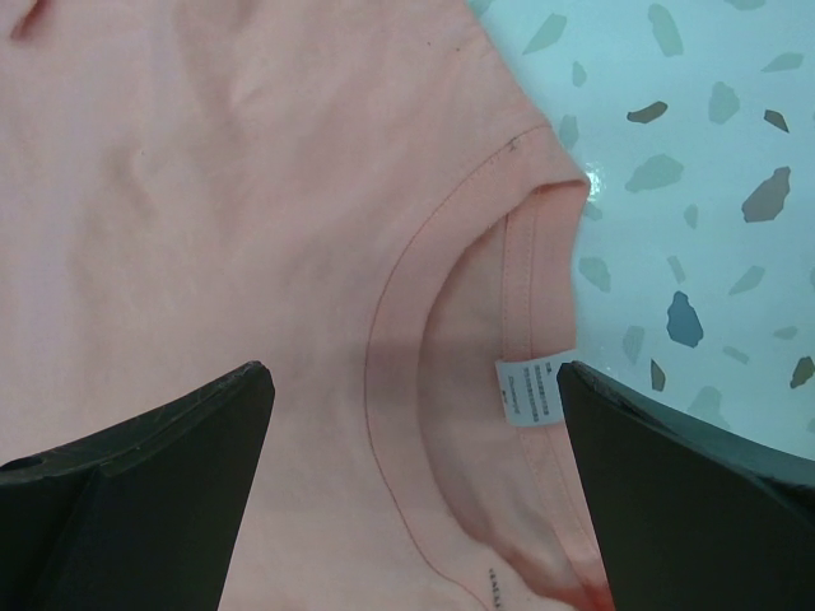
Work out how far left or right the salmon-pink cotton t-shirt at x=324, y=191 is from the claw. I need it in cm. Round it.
3cm to the left
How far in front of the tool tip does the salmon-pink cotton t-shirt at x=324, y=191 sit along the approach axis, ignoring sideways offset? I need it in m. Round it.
0.07m
